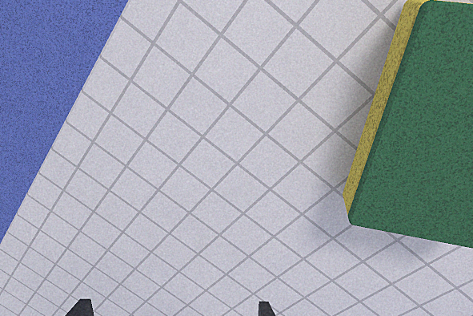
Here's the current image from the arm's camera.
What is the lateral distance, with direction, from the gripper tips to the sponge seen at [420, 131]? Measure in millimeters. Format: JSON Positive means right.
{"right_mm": 109}
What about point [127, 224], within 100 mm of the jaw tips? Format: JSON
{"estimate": false}
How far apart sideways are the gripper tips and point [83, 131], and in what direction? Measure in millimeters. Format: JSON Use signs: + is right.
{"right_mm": -74}
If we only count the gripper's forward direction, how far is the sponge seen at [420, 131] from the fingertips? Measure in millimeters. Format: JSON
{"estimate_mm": 42}
